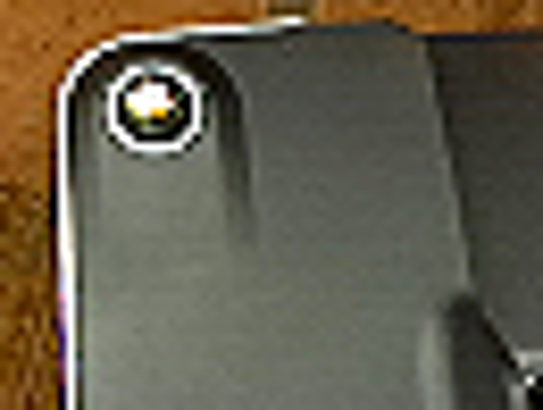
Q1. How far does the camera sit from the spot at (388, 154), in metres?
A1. Close to 0.443 metres.

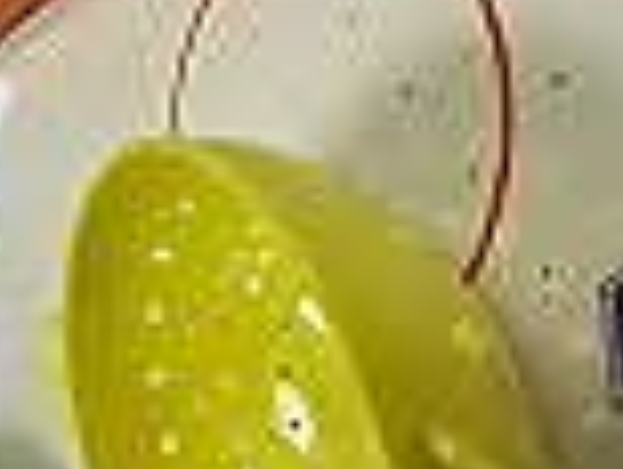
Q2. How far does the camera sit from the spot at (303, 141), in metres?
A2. Close to 0.189 metres.

